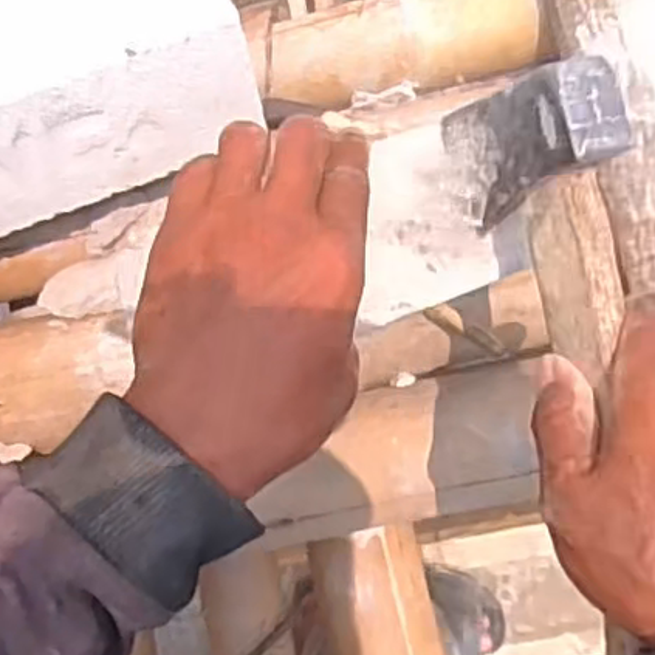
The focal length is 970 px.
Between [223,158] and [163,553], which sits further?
[223,158]

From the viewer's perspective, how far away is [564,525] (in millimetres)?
339

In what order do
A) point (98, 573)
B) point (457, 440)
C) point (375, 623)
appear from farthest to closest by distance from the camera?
point (375, 623), point (457, 440), point (98, 573)

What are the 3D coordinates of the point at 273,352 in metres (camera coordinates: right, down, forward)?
(-0.019, 0.008, 0.328)

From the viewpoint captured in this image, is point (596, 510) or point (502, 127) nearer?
point (596, 510)

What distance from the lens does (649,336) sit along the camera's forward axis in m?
0.350

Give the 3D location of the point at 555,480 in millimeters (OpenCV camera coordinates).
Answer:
(77, 52, 343)

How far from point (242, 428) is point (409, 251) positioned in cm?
12.4

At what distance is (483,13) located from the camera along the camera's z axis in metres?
0.535

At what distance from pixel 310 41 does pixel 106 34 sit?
0.141 meters

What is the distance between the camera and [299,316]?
1.087 ft

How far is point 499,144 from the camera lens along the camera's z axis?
0.384 metres

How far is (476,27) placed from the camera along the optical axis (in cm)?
53.8

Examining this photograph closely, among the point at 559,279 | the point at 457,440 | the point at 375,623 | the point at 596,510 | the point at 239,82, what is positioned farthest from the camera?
the point at 375,623

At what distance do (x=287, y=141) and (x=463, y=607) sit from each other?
1.643 feet

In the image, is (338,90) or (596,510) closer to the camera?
(596,510)

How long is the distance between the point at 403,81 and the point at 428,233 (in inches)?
6.59

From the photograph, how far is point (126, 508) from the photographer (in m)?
0.297

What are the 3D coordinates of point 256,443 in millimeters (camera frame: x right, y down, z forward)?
(-24, 39, 324)

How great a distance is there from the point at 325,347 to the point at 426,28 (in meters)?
0.268

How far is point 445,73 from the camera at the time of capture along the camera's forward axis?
0.545 m

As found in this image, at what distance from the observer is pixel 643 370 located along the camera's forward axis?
34.4 cm

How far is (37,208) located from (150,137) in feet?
0.220
